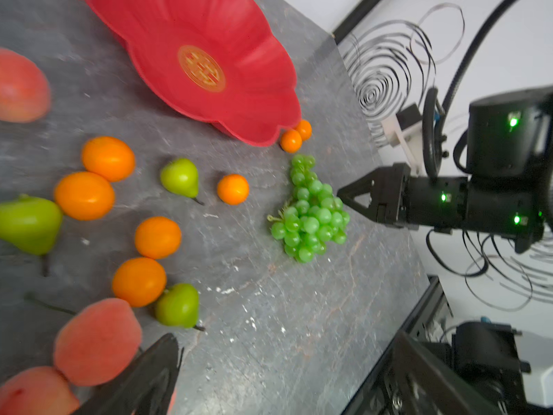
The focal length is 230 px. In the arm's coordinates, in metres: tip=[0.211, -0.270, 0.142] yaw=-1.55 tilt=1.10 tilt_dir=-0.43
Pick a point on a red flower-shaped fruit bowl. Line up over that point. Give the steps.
Red flower-shaped fruit bowl: at (209, 58)
Spot straight below the gripper: (173, 341)
Gap right in the image ~ -0.019 m (as if seen from straight overhead; perspective puts the point's pixel right of the landing spot)
Gap up in the image ~ 0.316 m
Image right, in the arm's axes = (cos(yaw), sin(yaw)) = (cos(-1.55), sin(-1.55)) = (0.021, -1.000)
Image up, in the arm's axes = (-sin(yaw), cos(yaw)) = (1.000, 0.021)
Move = gap right * image right + gap up * image up = -0.019 * (0.021, -1.000) + 0.316 * (1.000, 0.021) = (0.316, 0.026) m
Target = tip + move = (0.211, -0.270) + (0.316, 0.026) = (0.527, -0.244) m
Distance to move = sqrt(0.316**2 + 0.026**2) = 0.317 m
Lined up to begin with (within 0.02 m)? 0.317 >= 0.02, so no
